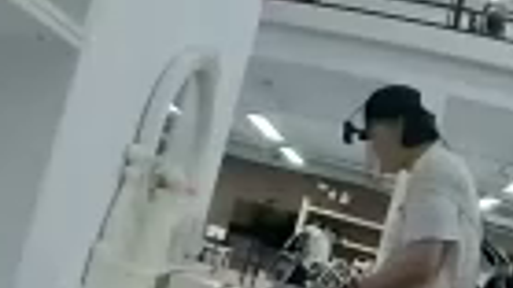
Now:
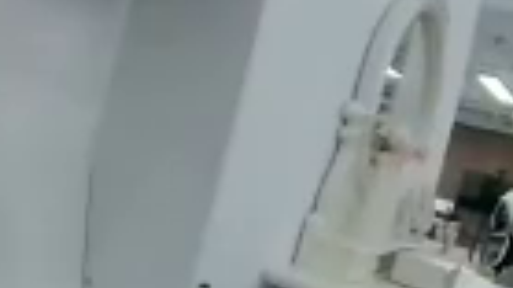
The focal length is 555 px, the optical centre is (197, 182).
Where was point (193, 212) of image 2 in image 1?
[11, 242]
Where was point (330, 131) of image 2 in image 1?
[116, 170]
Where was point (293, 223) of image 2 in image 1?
[83, 250]
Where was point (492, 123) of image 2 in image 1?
[261, 156]
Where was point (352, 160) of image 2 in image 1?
[133, 195]
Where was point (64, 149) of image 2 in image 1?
out of view
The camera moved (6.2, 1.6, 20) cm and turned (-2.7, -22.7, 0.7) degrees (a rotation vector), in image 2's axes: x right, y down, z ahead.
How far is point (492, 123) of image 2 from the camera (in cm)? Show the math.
Match in image 1: (261, 156)
Lens distortion: too large to triangulate
Estimated depth ≈ 466.2 cm
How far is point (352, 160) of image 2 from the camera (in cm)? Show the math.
Match in image 1: (133, 195)
Lens distortion: small
Without the rotation = (133, 195) rotated by (2.7, 22.7, -0.7) degrees = (357, 168)
Disparity in y = 168 - 160 = 8 px, too small to triangulate
Estimated depth ≈ 138.8 cm
